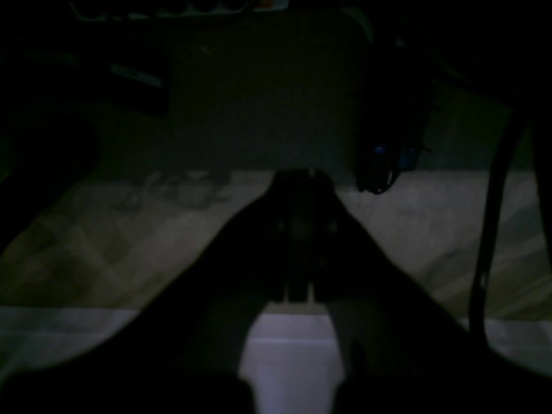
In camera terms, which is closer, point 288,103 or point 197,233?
point 288,103

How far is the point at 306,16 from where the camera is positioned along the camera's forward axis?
454mm

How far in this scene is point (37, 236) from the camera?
831 mm

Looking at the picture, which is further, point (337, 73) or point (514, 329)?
point (514, 329)

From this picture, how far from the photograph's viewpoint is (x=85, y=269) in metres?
0.90

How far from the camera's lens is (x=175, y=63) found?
0.52m

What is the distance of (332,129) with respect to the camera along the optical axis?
1.813ft

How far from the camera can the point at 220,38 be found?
489mm

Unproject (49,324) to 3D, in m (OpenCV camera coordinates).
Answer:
(-0.700, 0.364, 0.996)

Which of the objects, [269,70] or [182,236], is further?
[182,236]

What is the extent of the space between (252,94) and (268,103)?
0.03m

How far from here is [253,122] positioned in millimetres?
564

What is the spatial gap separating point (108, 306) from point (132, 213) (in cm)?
45.0

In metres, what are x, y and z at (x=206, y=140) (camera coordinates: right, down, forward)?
(-0.131, -0.126, 0.601)

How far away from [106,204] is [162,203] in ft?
0.45

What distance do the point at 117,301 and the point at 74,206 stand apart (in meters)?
0.38

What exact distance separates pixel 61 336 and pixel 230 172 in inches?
31.97

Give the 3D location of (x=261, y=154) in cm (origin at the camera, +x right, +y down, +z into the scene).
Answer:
(-2.7, -10.0, 60.4)

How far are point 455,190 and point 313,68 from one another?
0.39 m

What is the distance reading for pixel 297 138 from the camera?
571mm

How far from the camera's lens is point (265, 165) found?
617 mm
